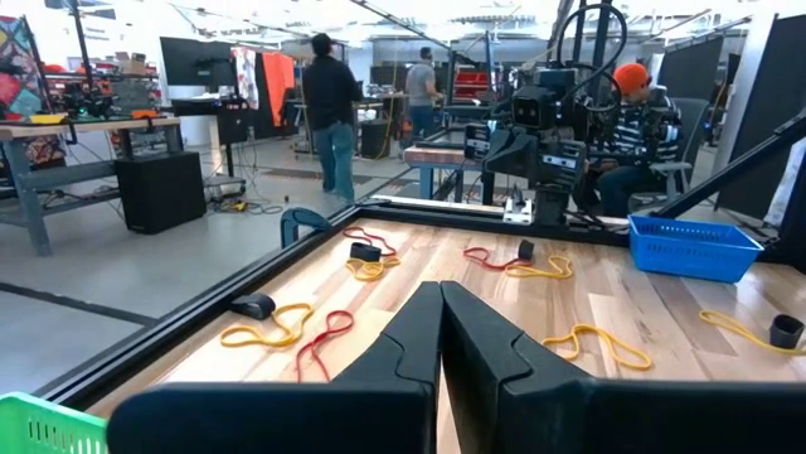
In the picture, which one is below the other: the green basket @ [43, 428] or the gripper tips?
The green basket @ [43, 428].

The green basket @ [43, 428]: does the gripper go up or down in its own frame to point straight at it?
Down.

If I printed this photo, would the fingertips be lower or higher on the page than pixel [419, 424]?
Higher.

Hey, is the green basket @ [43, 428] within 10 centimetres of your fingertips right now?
No.

